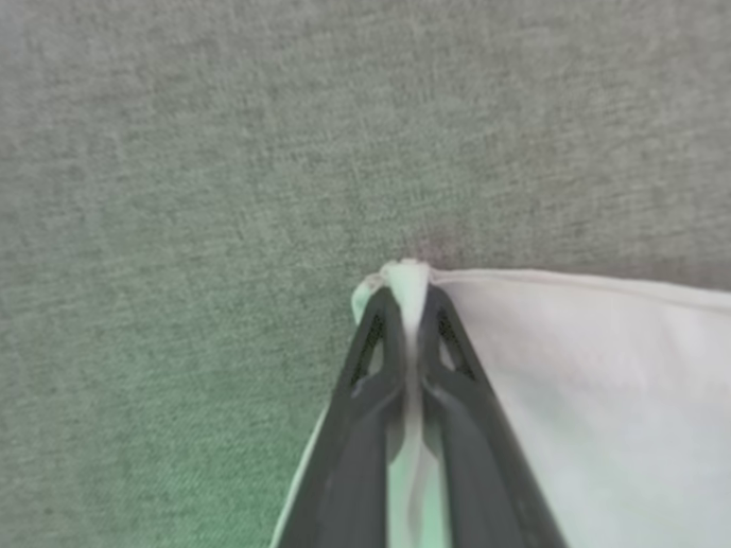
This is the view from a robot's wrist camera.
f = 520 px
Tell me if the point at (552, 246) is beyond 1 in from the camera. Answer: Yes.
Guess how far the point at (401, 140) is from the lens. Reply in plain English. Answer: Close to 3.5 in.
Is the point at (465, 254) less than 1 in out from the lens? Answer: No.
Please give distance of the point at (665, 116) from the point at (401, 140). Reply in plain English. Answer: Around 1.8 in.
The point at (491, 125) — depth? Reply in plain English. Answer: Roughly 3.4 in from the viewpoint.
